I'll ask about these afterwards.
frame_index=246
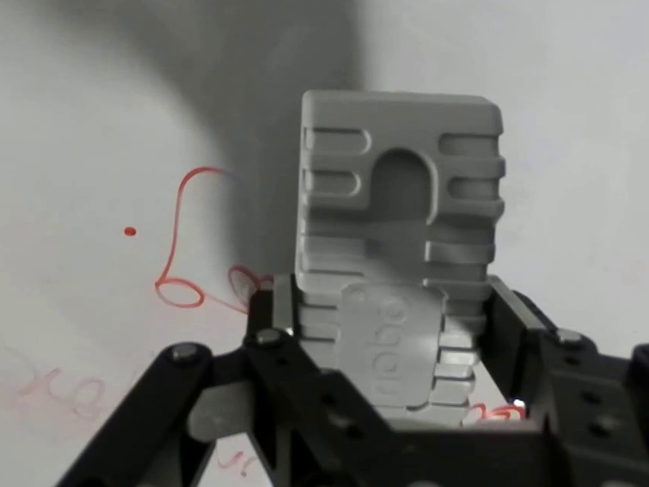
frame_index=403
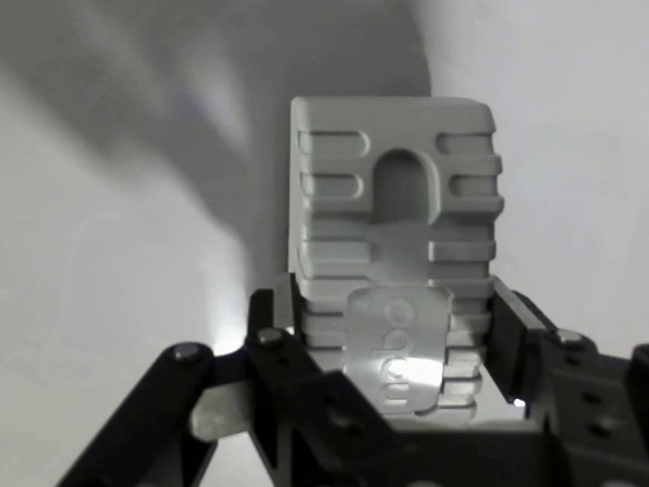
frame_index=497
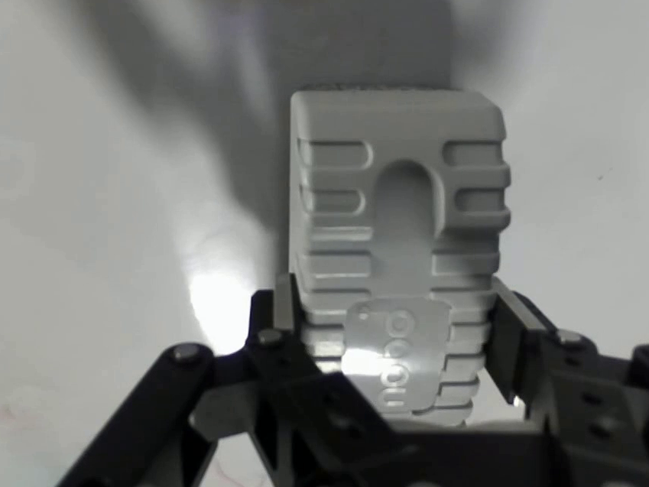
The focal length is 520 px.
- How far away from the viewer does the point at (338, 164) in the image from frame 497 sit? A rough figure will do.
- About 13 centimeters.
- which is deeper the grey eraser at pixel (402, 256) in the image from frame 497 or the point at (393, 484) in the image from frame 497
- The grey eraser at pixel (402, 256) in the image from frame 497.
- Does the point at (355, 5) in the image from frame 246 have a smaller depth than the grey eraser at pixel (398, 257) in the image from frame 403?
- Nope.
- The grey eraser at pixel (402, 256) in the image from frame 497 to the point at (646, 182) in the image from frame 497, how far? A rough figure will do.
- About 11 centimeters.
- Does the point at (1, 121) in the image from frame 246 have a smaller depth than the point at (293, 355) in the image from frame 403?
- Nope.
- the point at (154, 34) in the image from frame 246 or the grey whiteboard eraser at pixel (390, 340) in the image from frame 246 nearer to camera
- The grey whiteboard eraser at pixel (390, 340) in the image from frame 246.
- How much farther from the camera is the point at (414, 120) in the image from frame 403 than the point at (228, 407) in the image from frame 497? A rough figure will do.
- 3 centimeters.
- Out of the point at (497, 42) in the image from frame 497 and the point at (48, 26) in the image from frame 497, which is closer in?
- The point at (48, 26) in the image from frame 497.
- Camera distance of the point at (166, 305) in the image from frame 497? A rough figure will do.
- About 19 centimeters.
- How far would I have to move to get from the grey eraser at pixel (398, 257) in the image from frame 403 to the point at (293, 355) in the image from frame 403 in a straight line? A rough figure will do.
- About 5 centimeters.
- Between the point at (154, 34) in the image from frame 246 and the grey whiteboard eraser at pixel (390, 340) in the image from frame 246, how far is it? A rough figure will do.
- About 16 centimeters.
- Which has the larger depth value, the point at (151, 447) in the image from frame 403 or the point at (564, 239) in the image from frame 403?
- The point at (564, 239) in the image from frame 403.
